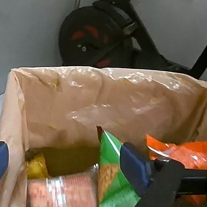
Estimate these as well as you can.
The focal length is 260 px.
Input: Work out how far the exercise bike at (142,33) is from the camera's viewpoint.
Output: 1257 millimeters
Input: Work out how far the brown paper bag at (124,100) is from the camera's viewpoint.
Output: 332 millimeters
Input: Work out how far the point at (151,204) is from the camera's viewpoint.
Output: 72 millimeters
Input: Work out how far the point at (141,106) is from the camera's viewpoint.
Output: 344 millimeters
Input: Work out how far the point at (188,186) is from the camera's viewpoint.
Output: 93 millimeters
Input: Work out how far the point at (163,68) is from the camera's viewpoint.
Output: 1130 millimeters
